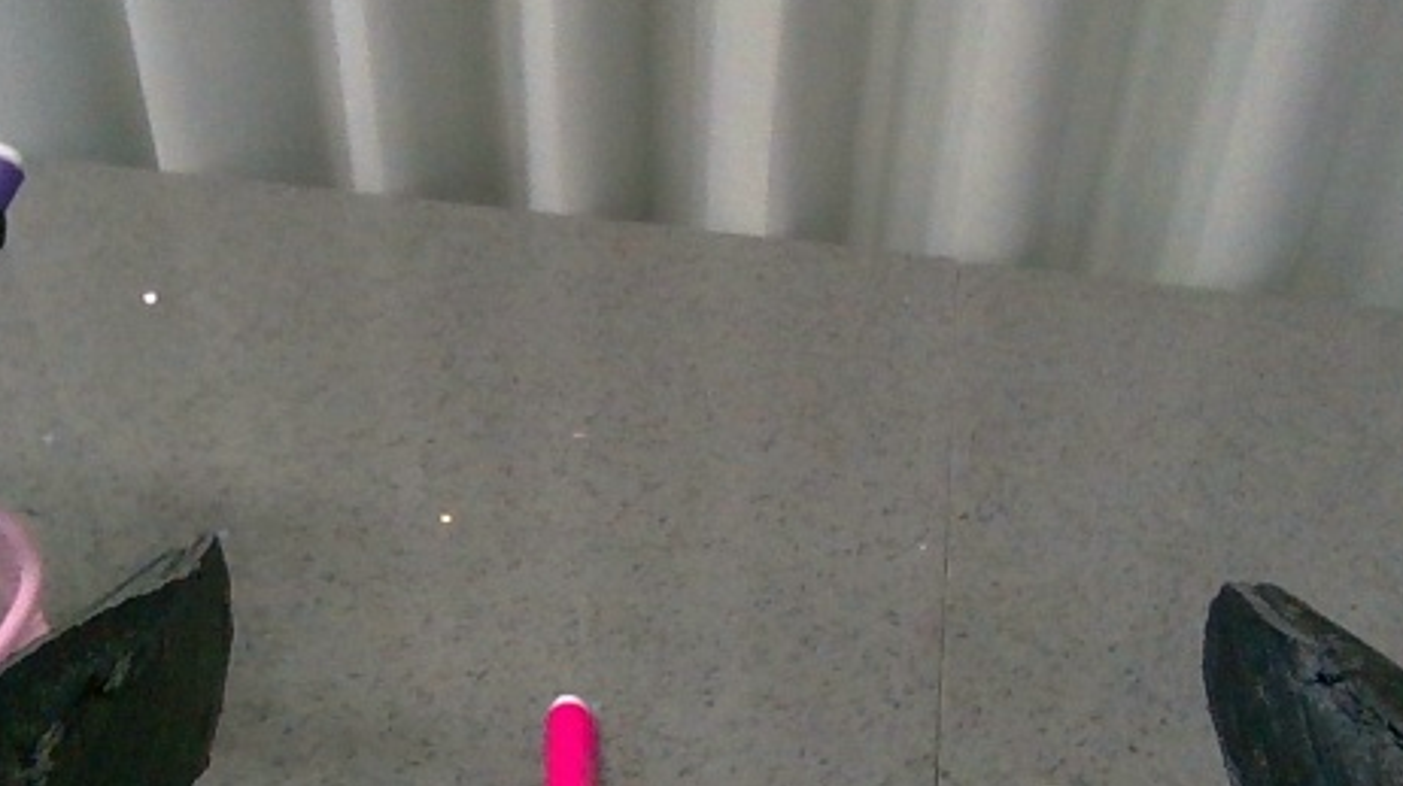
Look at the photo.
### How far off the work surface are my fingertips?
24.3 centimetres

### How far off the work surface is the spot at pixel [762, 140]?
5.8 centimetres

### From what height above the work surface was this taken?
31.4 centimetres

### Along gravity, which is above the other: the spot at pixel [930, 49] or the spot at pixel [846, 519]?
The spot at pixel [930, 49]

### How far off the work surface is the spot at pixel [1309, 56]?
12.6 centimetres

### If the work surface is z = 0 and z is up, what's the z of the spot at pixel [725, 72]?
9.2 centimetres

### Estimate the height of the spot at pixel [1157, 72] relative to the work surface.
10.5 centimetres

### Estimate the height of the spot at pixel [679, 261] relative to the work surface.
0.0 centimetres

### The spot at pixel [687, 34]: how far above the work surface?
10.5 centimetres

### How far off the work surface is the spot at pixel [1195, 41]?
12.4 centimetres

